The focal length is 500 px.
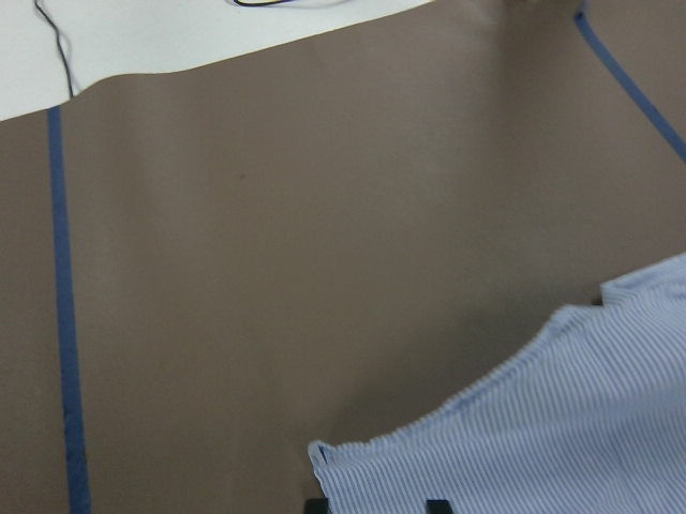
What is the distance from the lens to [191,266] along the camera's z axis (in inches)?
11.94

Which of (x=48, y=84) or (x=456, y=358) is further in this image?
(x=48, y=84)

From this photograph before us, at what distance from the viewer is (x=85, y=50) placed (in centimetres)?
55.7

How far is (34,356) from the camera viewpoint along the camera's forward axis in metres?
0.282

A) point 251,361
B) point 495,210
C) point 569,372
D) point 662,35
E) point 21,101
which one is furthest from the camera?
point 21,101

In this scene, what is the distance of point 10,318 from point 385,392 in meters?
0.224

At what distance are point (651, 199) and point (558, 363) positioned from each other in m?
0.133

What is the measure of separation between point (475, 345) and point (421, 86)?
0.196 m

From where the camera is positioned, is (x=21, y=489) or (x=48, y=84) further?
(x=48, y=84)

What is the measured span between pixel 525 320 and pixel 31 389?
0.902 ft

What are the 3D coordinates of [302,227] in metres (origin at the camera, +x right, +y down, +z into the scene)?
(-0.025, -0.020, 0.312)

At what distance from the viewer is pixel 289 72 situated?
37.6cm

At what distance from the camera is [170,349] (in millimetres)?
278

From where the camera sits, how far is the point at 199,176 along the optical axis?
33.5 cm

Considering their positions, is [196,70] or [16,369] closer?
[16,369]

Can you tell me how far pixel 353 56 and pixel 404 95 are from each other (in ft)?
0.184

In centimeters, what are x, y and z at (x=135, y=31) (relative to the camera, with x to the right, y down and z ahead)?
(-23.7, -26.1, 56.8)

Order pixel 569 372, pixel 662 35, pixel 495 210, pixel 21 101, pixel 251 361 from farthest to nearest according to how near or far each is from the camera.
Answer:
pixel 21 101 → pixel 662 35 → pixel 495 210 → pixel 251 361 → pixel 569 372

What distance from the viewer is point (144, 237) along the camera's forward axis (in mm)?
315

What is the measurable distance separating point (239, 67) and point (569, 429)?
0.328 meters

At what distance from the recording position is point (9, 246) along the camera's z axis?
31.7cm

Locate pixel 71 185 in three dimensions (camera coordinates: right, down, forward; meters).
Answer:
(-0.184, -0.050, 0.337)

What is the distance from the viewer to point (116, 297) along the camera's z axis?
296 mm
